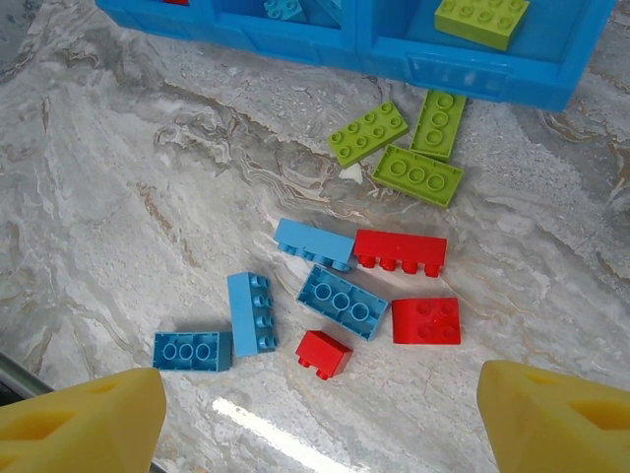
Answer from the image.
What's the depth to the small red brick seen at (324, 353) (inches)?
Its depth is about 11 in.
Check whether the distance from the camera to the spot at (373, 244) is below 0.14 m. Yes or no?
No
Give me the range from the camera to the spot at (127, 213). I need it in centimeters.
Around 40 cm.
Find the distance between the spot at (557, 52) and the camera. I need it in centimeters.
That's 30 cm.
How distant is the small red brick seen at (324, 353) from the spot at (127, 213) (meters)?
Approximately 0.26 m.
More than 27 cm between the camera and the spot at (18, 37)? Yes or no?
Yes
